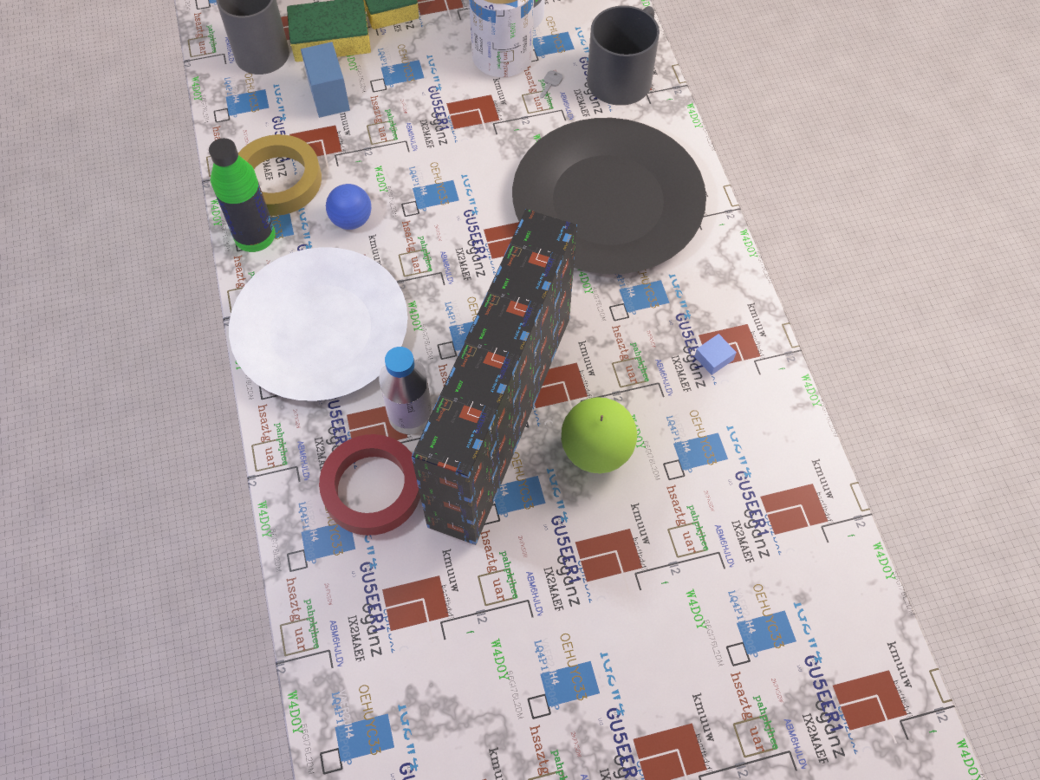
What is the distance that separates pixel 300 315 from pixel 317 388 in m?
0.108

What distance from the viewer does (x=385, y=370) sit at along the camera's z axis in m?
1.142

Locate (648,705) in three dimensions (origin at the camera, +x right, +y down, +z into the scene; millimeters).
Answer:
(130, 318, 1092)

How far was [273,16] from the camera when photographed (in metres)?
1.410

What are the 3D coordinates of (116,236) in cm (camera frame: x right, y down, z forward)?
(-80.3, -30.6, 215.4)

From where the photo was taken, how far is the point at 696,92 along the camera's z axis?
7.629ft

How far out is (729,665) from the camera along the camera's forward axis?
1.110 metres

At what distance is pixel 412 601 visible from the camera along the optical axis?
1.140 metres

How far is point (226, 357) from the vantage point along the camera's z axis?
2029 mm

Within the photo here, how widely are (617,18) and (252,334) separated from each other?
2.071ft

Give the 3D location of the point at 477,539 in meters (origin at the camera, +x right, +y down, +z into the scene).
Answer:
(-0.045, 0.161, 1.168)

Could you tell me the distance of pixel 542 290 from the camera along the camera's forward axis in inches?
42.81

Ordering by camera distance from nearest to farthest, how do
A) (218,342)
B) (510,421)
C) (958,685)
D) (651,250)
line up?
(510,421) < (651,250) < (958,685) < (218,342)

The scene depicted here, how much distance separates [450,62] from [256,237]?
0.384 metres

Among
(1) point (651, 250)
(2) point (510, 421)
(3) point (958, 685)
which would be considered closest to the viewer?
(2) point (510, 421)

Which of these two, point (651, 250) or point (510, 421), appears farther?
point (651, 250)

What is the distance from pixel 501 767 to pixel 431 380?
1.434 ft

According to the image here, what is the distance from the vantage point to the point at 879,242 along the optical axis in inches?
84.58

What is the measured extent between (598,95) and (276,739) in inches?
43.29

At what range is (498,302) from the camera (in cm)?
108.1

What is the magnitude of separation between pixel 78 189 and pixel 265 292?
3.683 feet

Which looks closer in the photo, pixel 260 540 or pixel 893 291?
pixel 260 540

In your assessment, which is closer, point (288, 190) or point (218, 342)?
point (288, 190)
